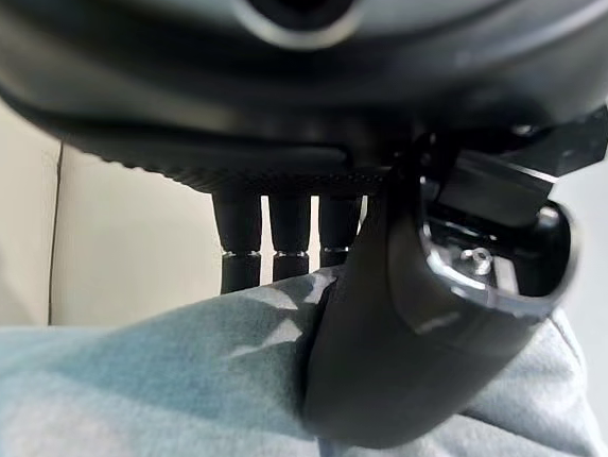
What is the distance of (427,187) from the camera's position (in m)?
0.065

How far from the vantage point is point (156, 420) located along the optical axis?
8.4 centimetres

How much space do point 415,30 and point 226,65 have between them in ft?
0.095

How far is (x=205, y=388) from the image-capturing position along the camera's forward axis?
0.287 ft

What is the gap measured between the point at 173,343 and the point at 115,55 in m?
0.073

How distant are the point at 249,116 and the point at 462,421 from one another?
0.099m

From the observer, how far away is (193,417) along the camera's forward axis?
0.278 feet

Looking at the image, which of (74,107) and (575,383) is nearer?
(74,107)

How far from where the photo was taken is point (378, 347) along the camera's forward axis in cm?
7.2

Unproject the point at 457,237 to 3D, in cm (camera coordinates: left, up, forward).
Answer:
(-3.2, -0.2, 6.5)

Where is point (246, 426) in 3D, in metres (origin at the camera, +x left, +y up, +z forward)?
(0.015, -0.052, 0.085)

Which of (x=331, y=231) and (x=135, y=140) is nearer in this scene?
(x=135, y=140)

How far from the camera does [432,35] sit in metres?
0.046

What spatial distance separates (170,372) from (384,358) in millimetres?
58

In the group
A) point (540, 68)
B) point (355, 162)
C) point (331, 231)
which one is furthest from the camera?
point (331, 231)

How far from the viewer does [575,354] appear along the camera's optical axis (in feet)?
0.324

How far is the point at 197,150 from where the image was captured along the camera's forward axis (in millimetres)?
67
